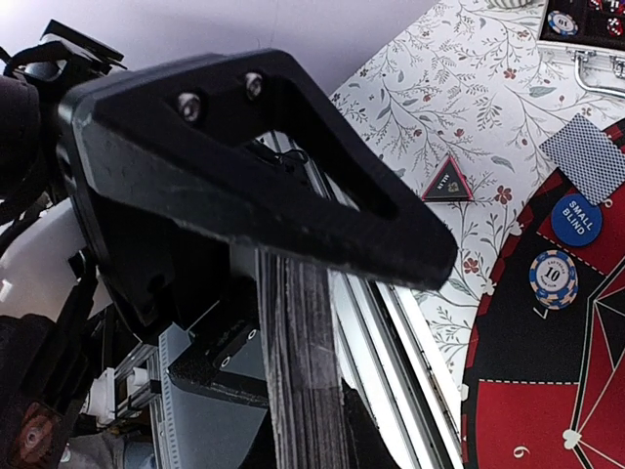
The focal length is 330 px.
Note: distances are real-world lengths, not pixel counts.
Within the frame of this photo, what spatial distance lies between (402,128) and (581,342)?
1.054 feet

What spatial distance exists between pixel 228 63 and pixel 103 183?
42 millimetres

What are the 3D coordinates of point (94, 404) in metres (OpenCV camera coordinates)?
(-0.588, 0.458, 0.674)

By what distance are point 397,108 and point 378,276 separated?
0.416 metres

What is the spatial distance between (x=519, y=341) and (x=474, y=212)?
0.436 feet

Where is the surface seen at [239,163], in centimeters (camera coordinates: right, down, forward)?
(-1.4, -1.3, 6.0)

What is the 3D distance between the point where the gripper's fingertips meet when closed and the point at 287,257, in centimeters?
5.7

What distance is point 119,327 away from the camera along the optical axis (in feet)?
9.631

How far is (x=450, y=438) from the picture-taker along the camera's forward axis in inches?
9.80

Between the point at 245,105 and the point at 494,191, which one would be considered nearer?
the point at 245,105

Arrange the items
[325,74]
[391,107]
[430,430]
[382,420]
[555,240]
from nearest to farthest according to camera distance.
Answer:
[555,240] → [430,430] → [382,420] → [391,107] → [325,74]

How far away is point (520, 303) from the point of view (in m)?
0.243

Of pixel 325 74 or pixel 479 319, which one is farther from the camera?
pixel 325 74

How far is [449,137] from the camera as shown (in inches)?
13.90

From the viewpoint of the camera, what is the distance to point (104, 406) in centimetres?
67.9

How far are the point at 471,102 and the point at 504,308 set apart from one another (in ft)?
0.794

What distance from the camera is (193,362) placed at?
0.419ft

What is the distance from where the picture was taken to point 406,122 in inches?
15.97

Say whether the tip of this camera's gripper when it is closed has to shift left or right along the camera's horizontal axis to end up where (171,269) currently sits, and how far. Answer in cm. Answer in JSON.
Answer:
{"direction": "left", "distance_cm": 5.0}

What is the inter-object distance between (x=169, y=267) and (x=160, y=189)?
2.10 inches

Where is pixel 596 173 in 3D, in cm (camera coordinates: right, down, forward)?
(25.6, -5.4, 22.3)

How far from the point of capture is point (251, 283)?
0.160 metres

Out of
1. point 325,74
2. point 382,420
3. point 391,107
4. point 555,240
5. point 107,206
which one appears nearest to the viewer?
point 107,206

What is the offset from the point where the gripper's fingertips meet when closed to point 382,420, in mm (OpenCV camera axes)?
(66, 133, 196)

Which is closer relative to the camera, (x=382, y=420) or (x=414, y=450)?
(x=414, y=450)

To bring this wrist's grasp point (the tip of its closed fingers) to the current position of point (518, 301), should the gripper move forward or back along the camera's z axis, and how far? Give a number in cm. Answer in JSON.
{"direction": "forward", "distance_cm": 15.2}

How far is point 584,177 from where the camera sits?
230mm
